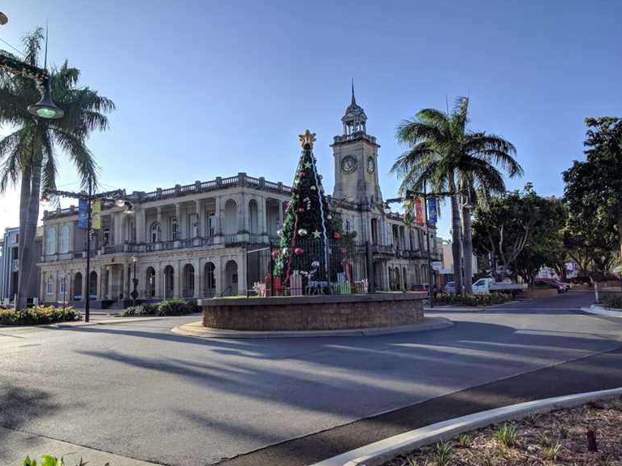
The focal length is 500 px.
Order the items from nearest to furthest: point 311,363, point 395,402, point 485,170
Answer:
1. point 395,402
2. point 311,363
3. point 485,170

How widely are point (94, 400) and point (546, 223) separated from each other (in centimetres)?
4349

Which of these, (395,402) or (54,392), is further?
(54,392)

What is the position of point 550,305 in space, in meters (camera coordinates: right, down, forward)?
(13.69, 4.15, 28.92)

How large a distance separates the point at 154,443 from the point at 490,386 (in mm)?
4617

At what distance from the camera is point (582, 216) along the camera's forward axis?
21.7 metres

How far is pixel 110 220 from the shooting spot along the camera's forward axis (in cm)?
5444

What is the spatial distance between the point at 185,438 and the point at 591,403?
4.37 m

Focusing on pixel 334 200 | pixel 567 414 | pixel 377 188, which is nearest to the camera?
pixel 567 414

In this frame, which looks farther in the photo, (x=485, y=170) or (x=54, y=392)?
(x=485, y=170)

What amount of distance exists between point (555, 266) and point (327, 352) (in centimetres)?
6878

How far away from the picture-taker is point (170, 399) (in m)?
6.84

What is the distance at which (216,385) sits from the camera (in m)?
7.70

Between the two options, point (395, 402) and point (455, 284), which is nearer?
point (395, 402)

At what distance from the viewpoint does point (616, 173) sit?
66.4 feet

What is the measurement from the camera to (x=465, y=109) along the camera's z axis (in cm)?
2918

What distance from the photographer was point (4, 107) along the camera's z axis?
840 inches

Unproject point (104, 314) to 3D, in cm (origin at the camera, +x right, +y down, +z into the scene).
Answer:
(-1421, 560, 3421)

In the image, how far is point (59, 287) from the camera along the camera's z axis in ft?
185

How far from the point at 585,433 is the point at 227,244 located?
134 ft

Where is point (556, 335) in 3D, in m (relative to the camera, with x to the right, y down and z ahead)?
(6.32, 2.64, 13.02)

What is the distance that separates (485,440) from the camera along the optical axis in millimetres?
4413

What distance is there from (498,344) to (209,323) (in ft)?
28.5
